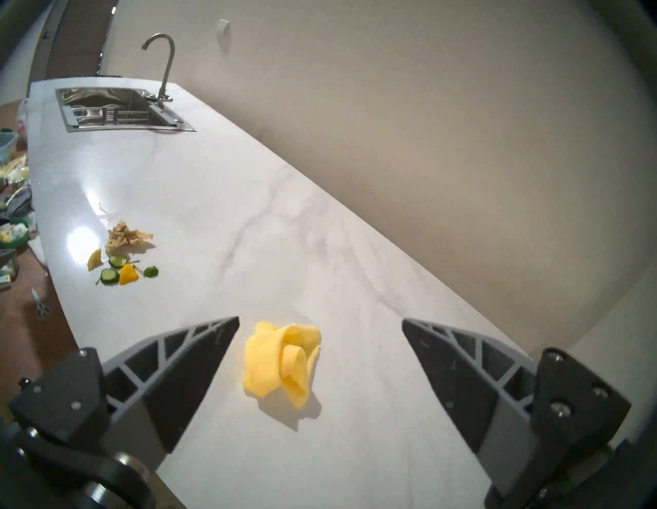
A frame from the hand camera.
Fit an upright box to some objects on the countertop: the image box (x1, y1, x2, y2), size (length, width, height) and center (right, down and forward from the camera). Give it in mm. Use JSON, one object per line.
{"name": "yellow cloth", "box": [243, 322, 321, 409], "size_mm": [114, 110, 63], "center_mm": [-60, 142, 347]}
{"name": "crumpled brown food scrap", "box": [105, 220, 153, 254], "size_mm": [73, 39, 26], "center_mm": [-342, -31, 381]}

